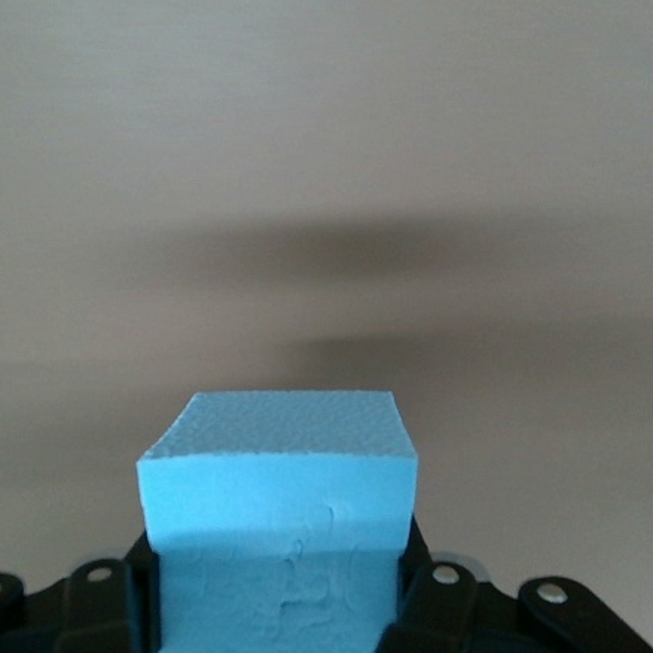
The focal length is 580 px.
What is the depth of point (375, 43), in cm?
24.8
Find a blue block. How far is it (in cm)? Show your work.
Position in the image: (278, 496)
Edges: (146, 522), (409, 522)
Span in the image = 409 - 146 = 263 px
Actual span ~ 5.3 cm
Distance from the camera = focal length * actual span / span in the image = 580 * 5.3 / 263 = 11.7 cm
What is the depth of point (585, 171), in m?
0.27
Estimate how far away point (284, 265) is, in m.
0.27
